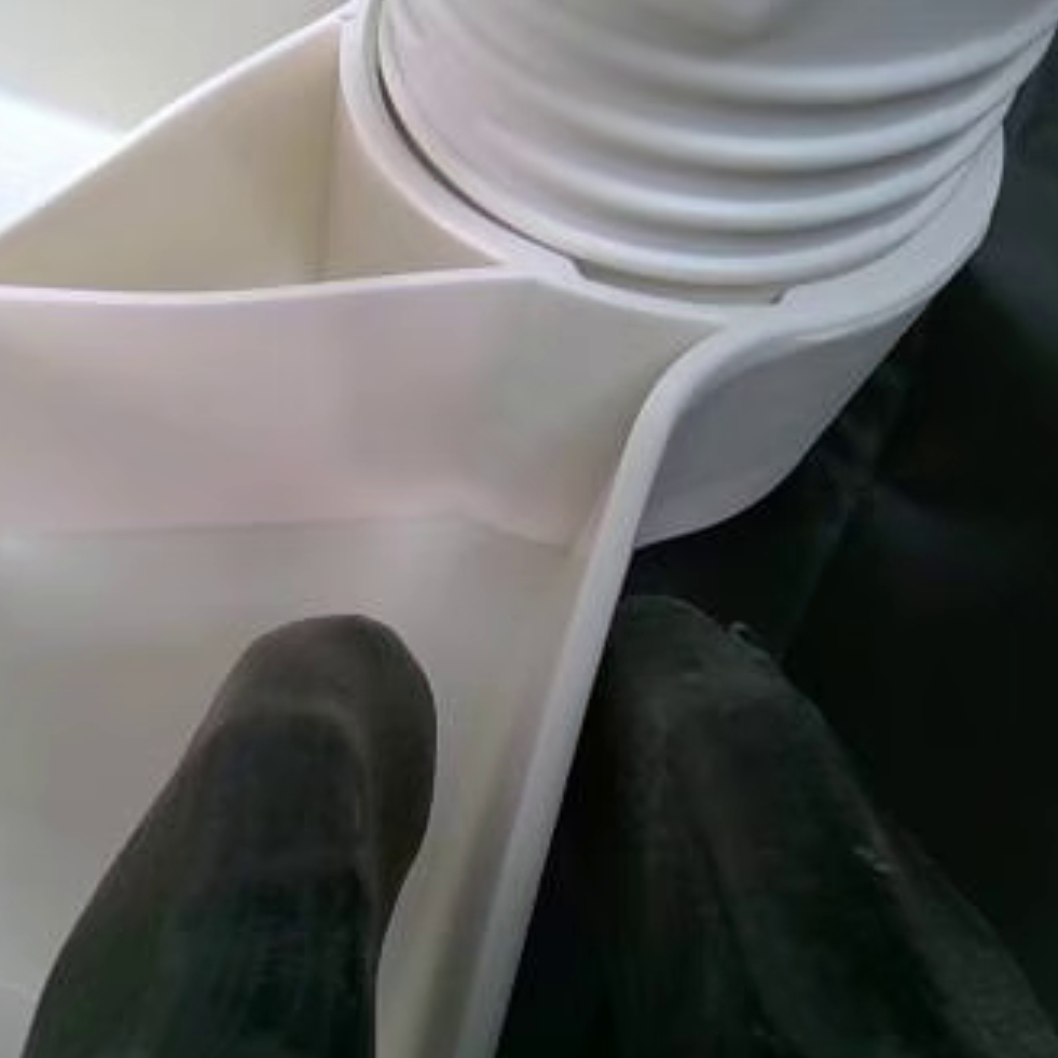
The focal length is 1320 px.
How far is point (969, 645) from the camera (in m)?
0.128
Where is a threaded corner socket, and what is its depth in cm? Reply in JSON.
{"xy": [745, 85], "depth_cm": 8.4}
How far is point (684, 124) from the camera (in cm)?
8.8
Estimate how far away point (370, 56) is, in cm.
11.0
